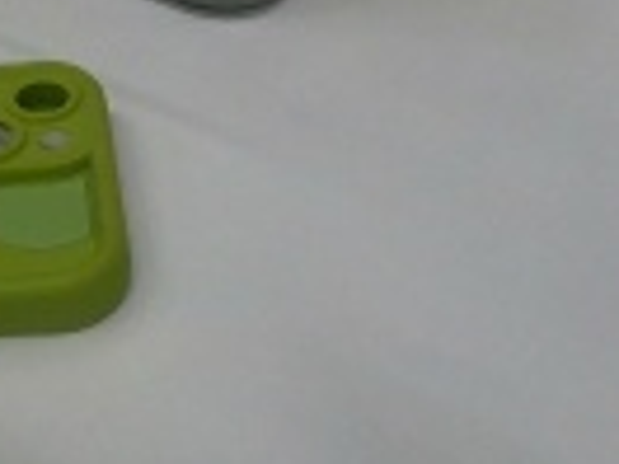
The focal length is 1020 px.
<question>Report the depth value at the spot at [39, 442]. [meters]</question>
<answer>0.179 m</answer>
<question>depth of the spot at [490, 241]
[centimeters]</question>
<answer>22.8 cm</answer>
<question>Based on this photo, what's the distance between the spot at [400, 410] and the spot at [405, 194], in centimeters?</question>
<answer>5.9 cm</answer>
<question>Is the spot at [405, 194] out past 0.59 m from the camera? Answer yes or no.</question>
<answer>no</answer>
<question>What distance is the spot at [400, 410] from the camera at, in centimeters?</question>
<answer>19.4 cm</answer>
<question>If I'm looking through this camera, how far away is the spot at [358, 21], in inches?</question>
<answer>11.3 in</answer>
